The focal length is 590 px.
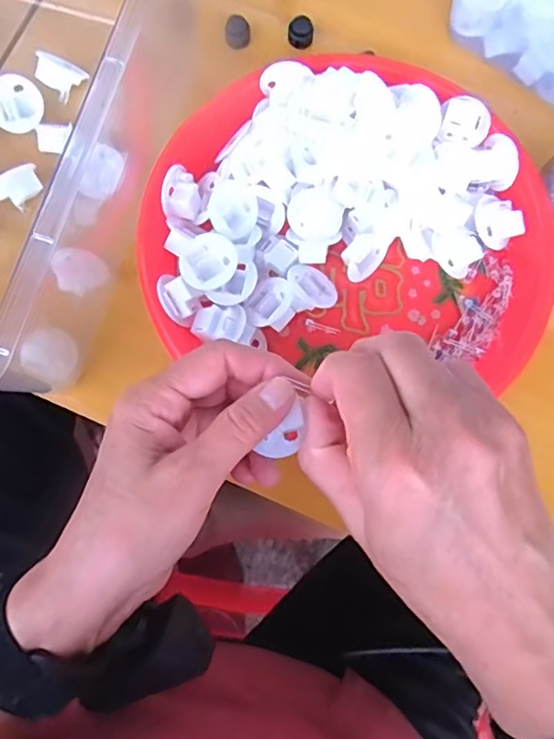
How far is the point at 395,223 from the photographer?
0.350m

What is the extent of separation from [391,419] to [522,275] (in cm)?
20.3

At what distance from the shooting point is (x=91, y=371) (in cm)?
34.9

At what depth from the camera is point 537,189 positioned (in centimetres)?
34.6

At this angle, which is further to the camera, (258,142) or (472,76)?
(472,76)

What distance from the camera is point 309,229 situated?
34.8 cm

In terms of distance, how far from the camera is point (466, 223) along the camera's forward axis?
0.355 m

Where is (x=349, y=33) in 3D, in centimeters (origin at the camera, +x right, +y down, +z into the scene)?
(5.1, -23.7, 41.1)

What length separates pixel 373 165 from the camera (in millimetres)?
352

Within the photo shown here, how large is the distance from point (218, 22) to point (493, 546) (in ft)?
1.181

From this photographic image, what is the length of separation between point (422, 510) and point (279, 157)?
23.2 cm

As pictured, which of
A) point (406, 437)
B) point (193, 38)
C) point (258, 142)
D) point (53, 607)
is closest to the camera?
point (406, 437)

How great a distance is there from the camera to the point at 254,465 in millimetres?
274

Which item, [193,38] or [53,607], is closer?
[53,607]

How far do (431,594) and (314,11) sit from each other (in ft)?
1.268

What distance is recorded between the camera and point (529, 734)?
7.83 inches

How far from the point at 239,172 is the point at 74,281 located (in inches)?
4.63

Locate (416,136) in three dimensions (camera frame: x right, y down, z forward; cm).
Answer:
(8.2, -13.7, 34.4)

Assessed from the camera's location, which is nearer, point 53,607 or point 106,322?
point 53,607

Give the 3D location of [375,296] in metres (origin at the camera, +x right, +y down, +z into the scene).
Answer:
(0.061, -0.045, 0.361)

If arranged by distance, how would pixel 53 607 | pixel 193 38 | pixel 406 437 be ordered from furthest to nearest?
pixel 193 38, pixel 53 607, pixel 406 437

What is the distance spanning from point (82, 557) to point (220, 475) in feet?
0.199

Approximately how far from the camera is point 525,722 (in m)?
0.199
